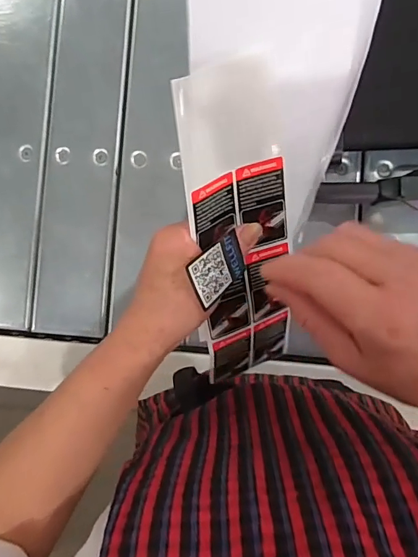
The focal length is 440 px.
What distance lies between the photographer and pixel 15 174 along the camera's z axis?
1.873ft

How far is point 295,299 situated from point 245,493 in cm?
10.3

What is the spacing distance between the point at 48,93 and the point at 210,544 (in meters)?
0.55

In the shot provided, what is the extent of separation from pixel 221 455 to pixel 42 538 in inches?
4.97

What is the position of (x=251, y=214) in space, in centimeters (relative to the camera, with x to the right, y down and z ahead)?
(2.9, -4.5, 30.7)

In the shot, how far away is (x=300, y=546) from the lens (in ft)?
0.66

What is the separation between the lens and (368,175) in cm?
53.7

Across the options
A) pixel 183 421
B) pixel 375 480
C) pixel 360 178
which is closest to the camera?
pixel 375 480

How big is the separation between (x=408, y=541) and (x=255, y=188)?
0.21 metres

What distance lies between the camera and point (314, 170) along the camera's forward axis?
0.36m

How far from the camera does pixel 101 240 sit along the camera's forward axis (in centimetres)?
56.0

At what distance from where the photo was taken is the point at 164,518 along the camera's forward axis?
22.6 cm

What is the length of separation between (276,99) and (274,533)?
0.24m

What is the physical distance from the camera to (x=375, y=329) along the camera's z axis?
0.649 ft

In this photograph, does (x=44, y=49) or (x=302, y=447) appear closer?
(x=302, y=447)

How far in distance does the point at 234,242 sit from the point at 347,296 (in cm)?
10.6

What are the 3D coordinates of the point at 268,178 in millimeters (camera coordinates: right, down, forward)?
(40, -68, 297)

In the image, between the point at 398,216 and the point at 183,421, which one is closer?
the point at 183,421

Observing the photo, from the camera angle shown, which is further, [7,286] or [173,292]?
[7,286]

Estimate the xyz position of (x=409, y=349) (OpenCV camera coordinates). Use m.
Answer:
(0.087, 0.030, 0.198)

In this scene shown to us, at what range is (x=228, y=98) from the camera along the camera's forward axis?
0.25m

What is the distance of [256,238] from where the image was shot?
0.31 metres

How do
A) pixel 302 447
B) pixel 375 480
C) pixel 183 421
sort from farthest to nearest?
pixel 183 421 > pixel 302 447 > pixel 375 480
